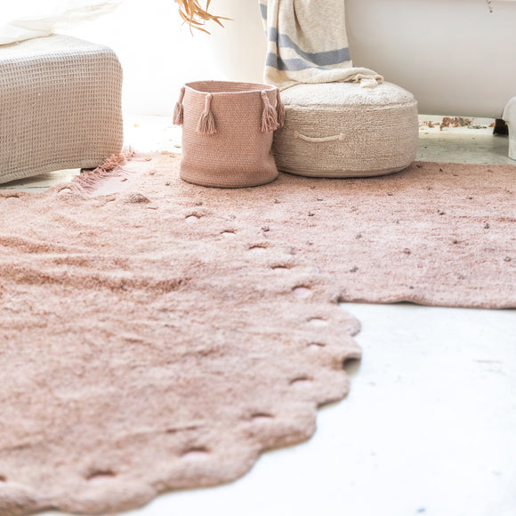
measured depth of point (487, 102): 12ft.
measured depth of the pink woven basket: 10ft.
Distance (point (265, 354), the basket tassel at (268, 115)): 4ft.
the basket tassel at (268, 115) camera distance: 10ft.
